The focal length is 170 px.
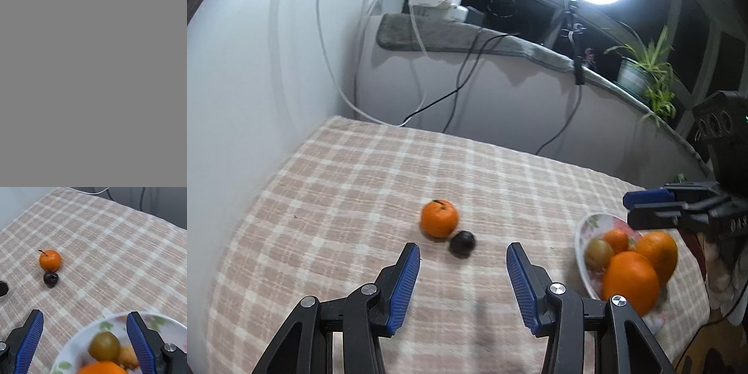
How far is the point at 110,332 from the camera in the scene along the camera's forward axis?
0.185 meters

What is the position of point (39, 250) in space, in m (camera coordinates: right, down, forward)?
(-0.106, -0.059, 0.313)

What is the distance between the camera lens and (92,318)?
22.5 centimetres

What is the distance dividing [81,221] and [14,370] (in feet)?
1.025

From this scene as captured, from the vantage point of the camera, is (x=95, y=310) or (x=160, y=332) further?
(x=95, y=310)

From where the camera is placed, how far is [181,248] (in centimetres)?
24.7

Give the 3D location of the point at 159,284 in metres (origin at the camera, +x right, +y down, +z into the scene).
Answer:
(0.095, 0.006, 0.228)

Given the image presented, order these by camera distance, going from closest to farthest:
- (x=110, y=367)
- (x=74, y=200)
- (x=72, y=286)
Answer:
(x=110, y=367)
(x=72, y=286)
(x=74, y=200)

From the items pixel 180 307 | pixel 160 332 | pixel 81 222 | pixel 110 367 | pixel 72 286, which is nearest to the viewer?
pixel 110 367

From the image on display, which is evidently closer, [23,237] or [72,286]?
[72,286]

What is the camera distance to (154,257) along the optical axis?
0.251m

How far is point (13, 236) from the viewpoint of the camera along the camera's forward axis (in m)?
0.360

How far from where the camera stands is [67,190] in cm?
40.9

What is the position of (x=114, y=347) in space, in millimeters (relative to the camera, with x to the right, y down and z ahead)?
(22, 68, 161)

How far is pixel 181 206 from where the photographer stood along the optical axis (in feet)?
1.220

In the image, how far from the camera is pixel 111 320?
7.29 inches

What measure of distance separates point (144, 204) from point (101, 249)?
0.968ft

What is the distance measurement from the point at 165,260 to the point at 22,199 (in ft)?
1.278

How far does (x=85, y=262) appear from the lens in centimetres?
27.5

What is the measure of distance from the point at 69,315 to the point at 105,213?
0.703 feet

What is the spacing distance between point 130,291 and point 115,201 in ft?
1.379

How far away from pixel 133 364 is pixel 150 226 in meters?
0.232
